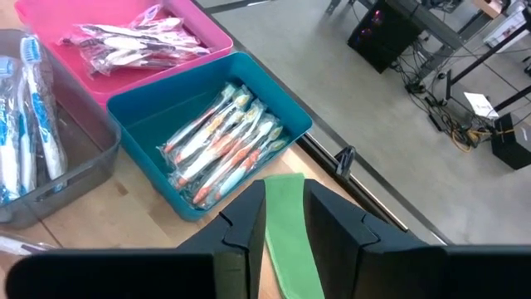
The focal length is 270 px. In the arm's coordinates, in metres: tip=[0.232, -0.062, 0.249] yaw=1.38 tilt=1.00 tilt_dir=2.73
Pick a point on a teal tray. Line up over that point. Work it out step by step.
Teal tray: pixel (207, 124)
Where the gripper would land: (199, 285)
Error right in the image ~ -0.020 m, after correcting for the viewing angle (in raw pixels, the point is right of the landing spot)
Error up in the image ~ 0.216 m
Image right, in the arm's axes = (cos(yaw), sin(yaw)) = (cos(1.38), sin(1.38)) = (0.190, 0.982)
Image up, in the arm's axes = (-sin(yaw), cos(yaw)) = (-0.982, 0.190)
Move = error right * image right + error up * image up = -0.020 * (0.190, 0.982) + 0.216 * (-0.982, 0.190) = (-0.216, 0.021) m
Goal = tip + move = (0.232, -0.062) + (-0.216, 0.021) = (0.016, -0.041) m
Length of the move = sqrt((-0.216)**2 + 0.021**2) = 0.217 m
Lined up before moving (within 0.02 m)? 0.217 >= 0.02, so no
